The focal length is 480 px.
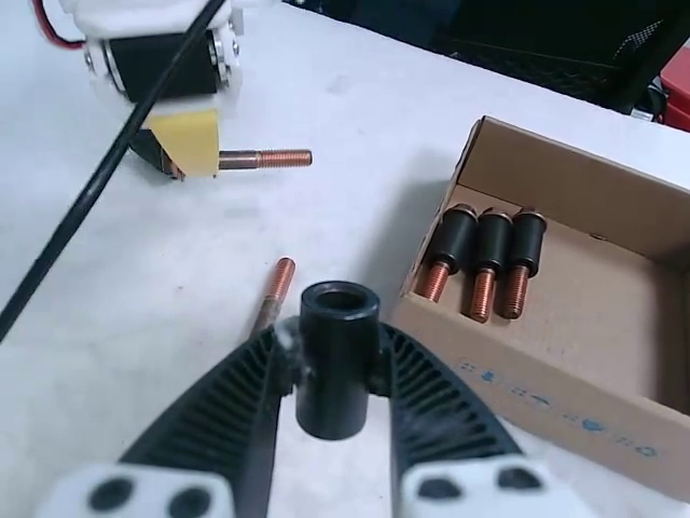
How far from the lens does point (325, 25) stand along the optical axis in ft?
1.303

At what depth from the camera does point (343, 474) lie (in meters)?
0.191

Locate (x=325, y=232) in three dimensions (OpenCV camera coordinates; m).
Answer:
(-0.016, -0.015, 0.263)

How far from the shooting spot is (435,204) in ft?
0.935

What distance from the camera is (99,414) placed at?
19.2 centimetres

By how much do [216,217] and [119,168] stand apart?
0.066 m

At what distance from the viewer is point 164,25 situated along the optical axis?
154 millimetres

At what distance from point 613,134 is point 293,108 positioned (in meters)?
0.228

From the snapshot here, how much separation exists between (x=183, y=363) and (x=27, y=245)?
104 mm

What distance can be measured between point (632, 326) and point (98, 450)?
247 mm

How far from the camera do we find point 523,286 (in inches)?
9.48

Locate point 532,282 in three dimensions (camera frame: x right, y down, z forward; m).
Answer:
(0.093, 0.012, 0.255)

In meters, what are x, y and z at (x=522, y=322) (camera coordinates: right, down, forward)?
(0.082, 0.031, 0.239)

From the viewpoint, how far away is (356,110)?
0.331m

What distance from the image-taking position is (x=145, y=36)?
0.506 feet

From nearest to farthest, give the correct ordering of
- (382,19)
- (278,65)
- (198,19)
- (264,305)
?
(198,19)
(264,305)
(278,65)
(382,19)

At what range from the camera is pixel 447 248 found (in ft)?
0.795

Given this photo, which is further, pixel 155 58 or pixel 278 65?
pixel 278 65

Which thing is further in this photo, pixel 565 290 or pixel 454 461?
pixel 565 290

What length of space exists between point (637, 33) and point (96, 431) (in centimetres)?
59.4

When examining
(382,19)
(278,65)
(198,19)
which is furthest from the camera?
(382,19)

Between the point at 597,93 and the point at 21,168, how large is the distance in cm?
58.1

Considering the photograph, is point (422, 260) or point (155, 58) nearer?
point (155, 58)
